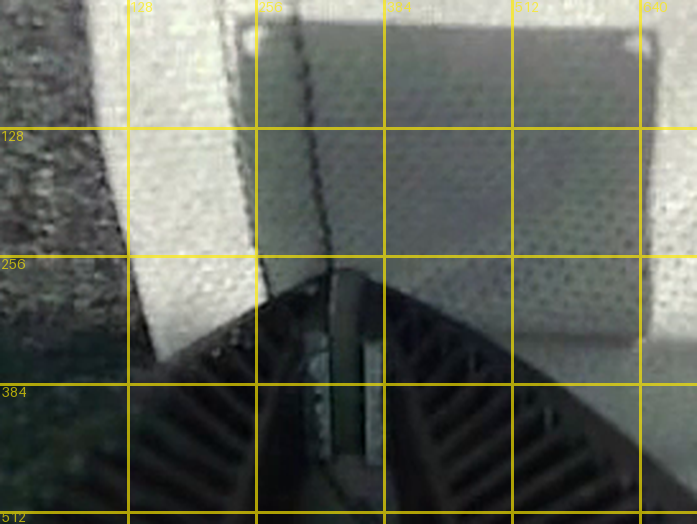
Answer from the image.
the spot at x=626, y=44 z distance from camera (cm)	11.4
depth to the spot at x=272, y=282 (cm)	12.6
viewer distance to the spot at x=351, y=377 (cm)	12.3
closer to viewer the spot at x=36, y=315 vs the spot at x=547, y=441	spot at x=547, y=441
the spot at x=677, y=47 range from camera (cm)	11.4
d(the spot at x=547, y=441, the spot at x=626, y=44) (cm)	4.1
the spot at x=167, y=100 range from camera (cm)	11.7
